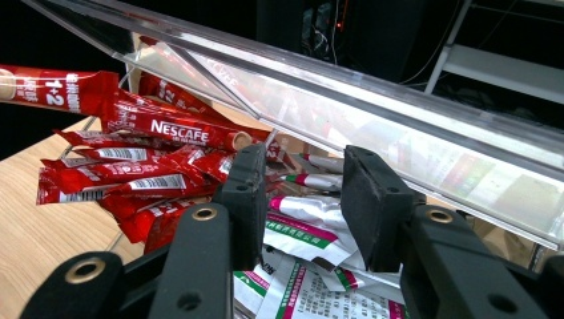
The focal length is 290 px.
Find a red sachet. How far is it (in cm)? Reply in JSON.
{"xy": [71, 91], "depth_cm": 14.9}
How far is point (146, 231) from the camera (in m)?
0.158
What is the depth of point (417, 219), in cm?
6.8
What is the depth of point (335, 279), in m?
0.146
